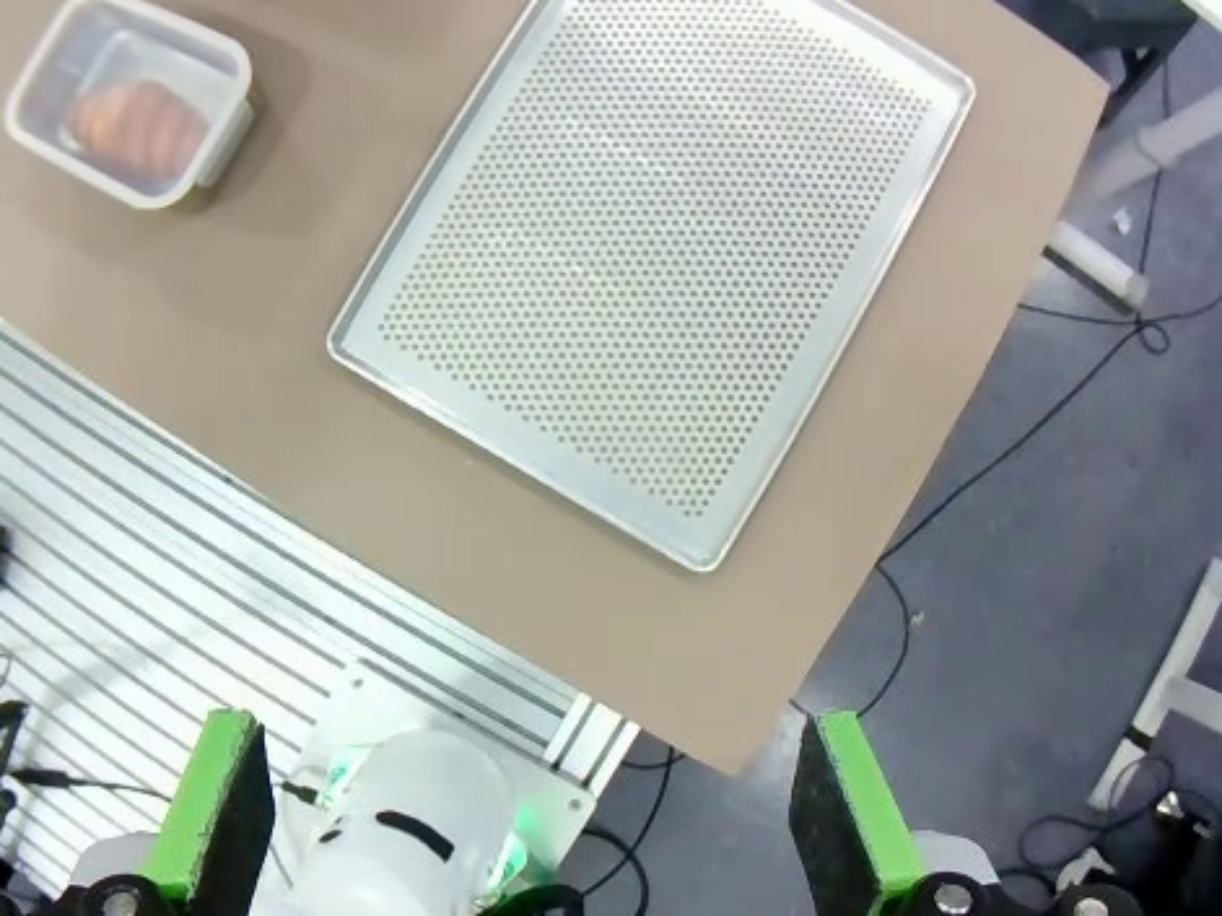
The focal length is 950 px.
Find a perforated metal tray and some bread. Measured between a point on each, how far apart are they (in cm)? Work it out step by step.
Perforated metal tray: pixel (629, 265), depth ≈ 62.6 cm
Bread: pixel (141, 131), depth ≈ 61.3 cm
Difference in the image plane ≈ 36.2 cm
Depth difference = 62.6 − 61.3 = 1.3 cm
Distance = √(difference in the image plane² + depth difference²) = √(36.2² + 1.3²) = 36.2 cm
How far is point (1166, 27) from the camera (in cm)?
102.3
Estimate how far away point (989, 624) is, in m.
1.45
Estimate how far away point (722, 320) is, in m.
0.62
